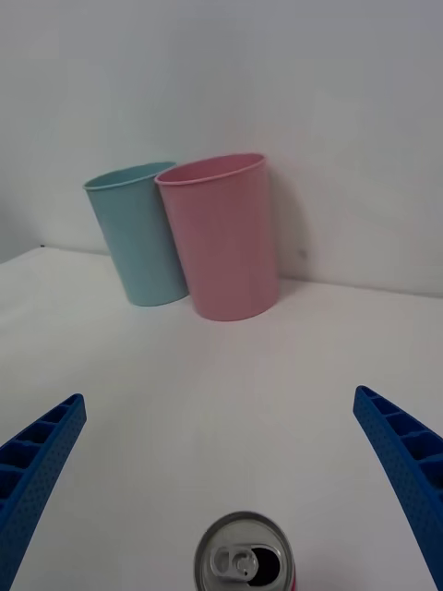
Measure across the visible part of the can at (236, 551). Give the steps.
Actual span ≈ 5.1 cm
Opposite edges: (196, 551), (291, 551)
Span in the image = 291 - 196 = 95 px
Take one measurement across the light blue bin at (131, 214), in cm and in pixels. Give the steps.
Actual span ≈ 26.1 cm
Opposite edges: (128, 168), (143, 305)
Span in the image = √((143 - 128)² + (305 - 168)²) = 138 px
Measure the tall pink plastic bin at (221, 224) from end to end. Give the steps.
Actual span ≈ 26.4 cm
Opposite edges: (207, 159), (248, 316)
Span in the image = √((248 - 207)² + (316 - 159)²) = 162 px
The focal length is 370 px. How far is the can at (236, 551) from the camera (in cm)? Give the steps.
Depth = focal length · actual span / span in the image = 370 · 5.1 / 95 = 19.9 cm
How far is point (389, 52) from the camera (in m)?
0.416
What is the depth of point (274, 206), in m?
0.601
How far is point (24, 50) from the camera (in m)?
0.746
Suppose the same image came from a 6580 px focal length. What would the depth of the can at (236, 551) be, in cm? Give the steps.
Depth = focal length · actual span / span in the image = 6580 · 5.1 / 95 = 353.2 cm
